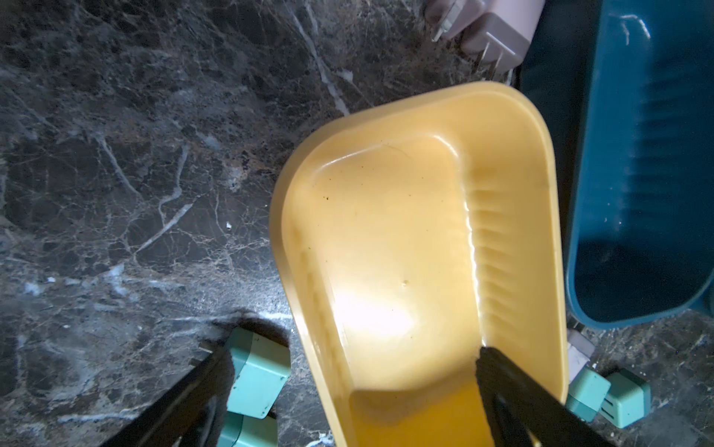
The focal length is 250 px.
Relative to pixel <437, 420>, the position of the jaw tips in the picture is higher.
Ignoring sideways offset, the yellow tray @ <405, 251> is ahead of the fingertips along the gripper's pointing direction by 10.6 cm.
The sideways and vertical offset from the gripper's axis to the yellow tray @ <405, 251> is 4.3 cm to the right and 2.4 cm down.
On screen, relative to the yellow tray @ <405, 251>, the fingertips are lower.
